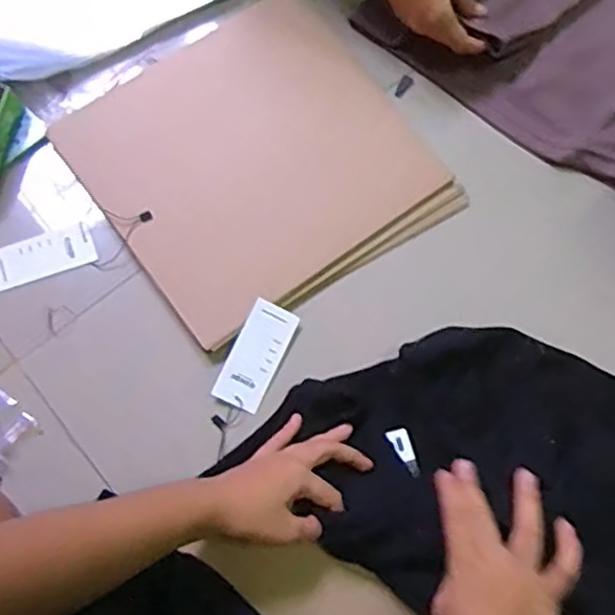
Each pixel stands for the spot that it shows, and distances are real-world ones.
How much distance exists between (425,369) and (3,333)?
0.351 meters

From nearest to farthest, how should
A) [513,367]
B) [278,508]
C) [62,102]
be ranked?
1. [278,508]
2. [513,367]
3. [62,102]

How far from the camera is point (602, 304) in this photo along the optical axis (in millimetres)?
591

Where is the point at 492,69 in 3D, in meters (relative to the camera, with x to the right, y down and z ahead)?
(0.171, -0.219, 0.640)

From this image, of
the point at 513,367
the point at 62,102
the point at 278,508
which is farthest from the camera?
the point at 62,102

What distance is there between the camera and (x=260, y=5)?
668 millimetres

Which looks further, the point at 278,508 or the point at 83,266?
the point at 83,266

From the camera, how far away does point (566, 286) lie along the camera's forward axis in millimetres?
595

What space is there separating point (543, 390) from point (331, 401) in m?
0.170

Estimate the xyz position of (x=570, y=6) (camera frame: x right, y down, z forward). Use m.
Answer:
(0.253, -0.289, 0.671)

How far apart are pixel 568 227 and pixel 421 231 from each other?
131mm

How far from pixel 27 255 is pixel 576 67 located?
1.722 ft

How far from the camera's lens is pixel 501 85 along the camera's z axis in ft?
2.102

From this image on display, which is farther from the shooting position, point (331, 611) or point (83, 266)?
point (83, 266)

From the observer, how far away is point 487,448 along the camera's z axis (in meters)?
0.548

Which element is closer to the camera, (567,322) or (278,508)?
(278,508)

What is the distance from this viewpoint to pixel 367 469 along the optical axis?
0.527 metres

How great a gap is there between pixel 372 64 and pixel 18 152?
1.110 ft

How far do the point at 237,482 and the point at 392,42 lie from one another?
44.0 centimetres

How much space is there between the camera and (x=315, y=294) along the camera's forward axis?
1.914 ft

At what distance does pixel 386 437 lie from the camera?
544 millimetres

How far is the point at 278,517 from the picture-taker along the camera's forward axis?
45.5 centimetres

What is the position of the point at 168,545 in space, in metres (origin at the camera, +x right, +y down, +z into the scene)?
(-0.086, 0.148, 0.417)
